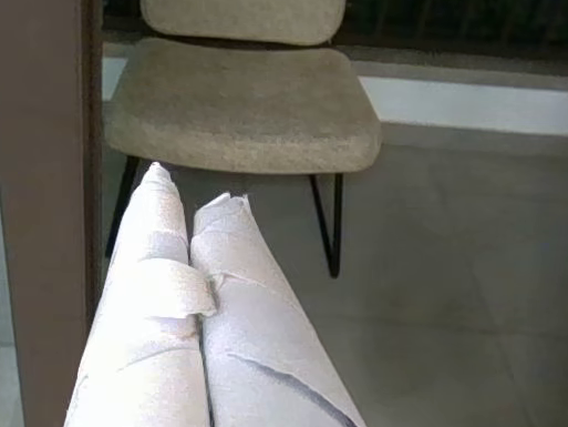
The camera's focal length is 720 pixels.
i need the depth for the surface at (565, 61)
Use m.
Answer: 2.33 m
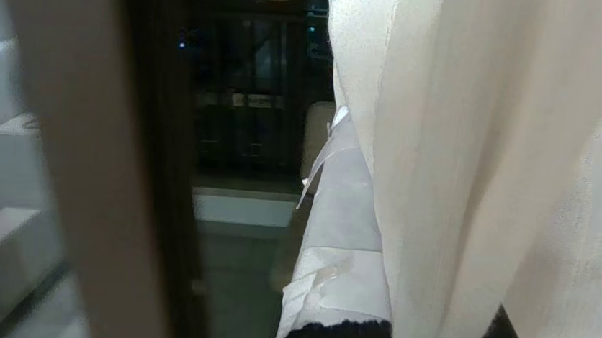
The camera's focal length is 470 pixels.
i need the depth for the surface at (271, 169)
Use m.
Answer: 2.14 m
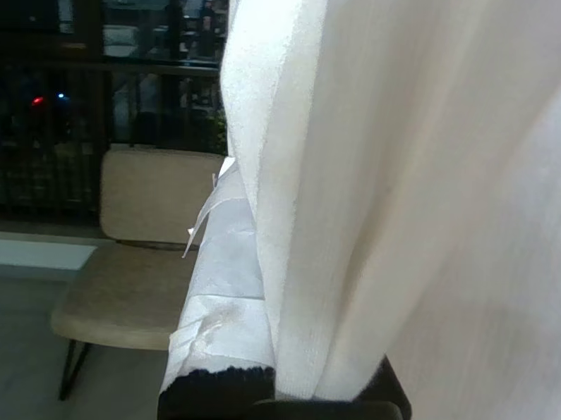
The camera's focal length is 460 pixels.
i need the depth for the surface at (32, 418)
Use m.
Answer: 1.40 m
